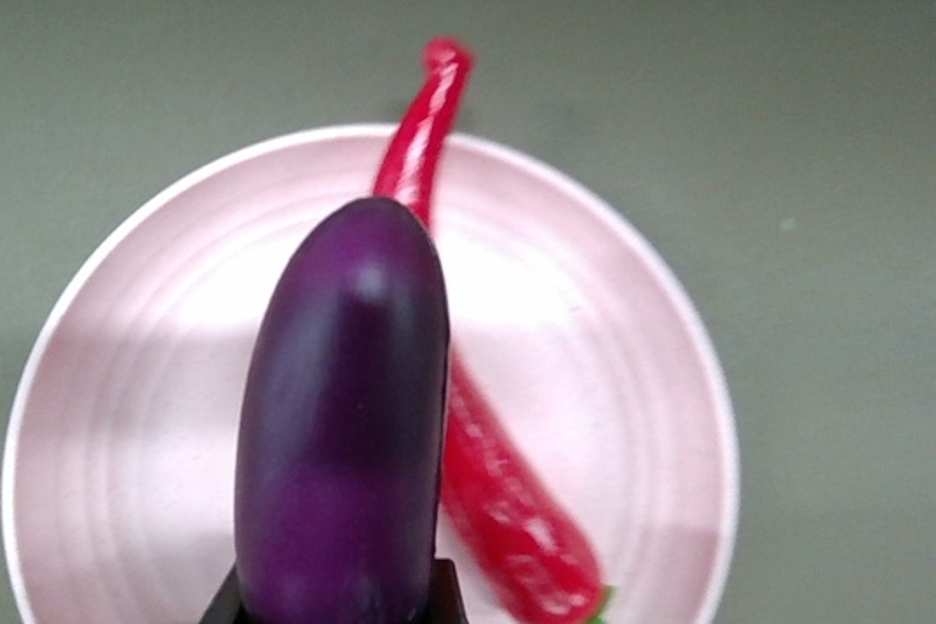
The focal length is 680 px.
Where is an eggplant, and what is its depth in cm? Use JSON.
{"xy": [342, 410], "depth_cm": 11.1}
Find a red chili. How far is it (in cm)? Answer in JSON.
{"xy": [541, 565], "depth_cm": 17.7}
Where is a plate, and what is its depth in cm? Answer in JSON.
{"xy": [583, 339], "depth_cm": 20.3}
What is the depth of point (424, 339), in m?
0.115
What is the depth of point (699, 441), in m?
0.198
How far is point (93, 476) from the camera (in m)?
0.190
